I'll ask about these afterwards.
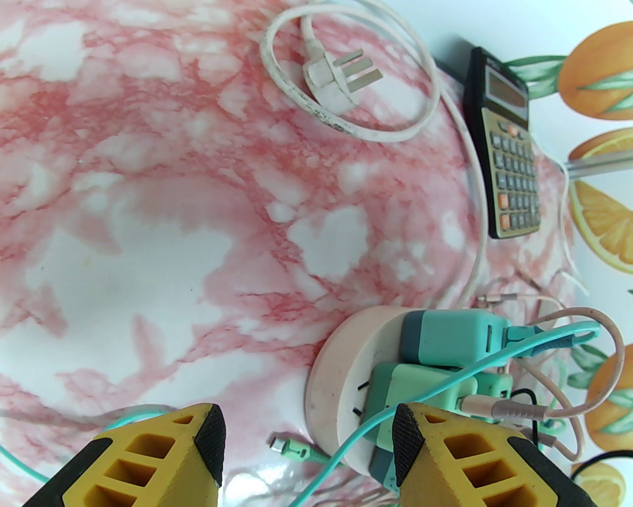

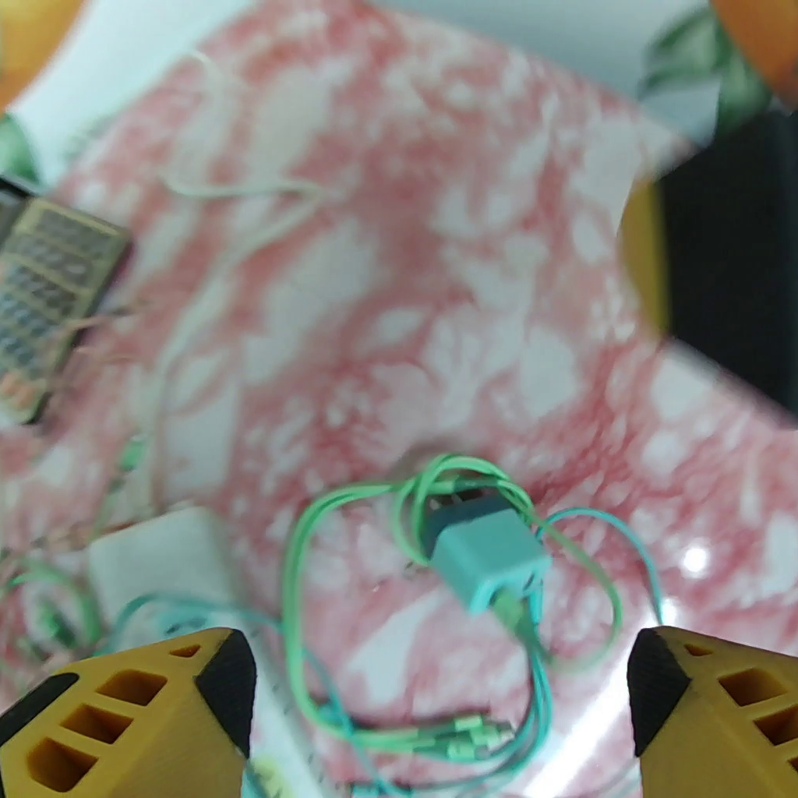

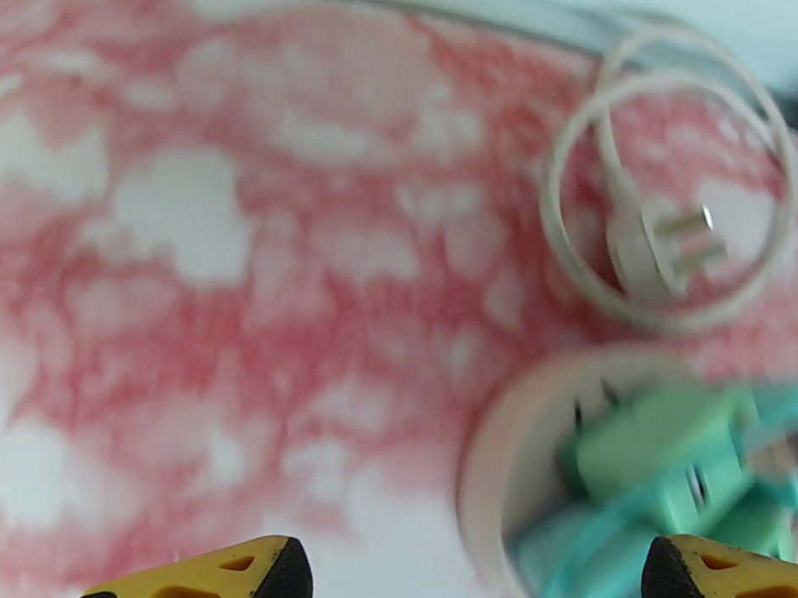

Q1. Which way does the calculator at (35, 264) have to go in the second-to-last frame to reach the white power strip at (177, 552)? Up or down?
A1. down

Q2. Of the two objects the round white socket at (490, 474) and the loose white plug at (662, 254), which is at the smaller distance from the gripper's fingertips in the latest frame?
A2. the round white socket

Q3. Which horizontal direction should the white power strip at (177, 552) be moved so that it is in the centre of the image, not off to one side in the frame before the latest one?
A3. right

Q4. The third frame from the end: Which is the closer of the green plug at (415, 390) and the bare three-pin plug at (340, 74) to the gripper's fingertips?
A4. the green plug

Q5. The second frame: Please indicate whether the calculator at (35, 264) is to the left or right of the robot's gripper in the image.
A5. left

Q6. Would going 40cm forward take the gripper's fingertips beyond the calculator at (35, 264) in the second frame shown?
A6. yes

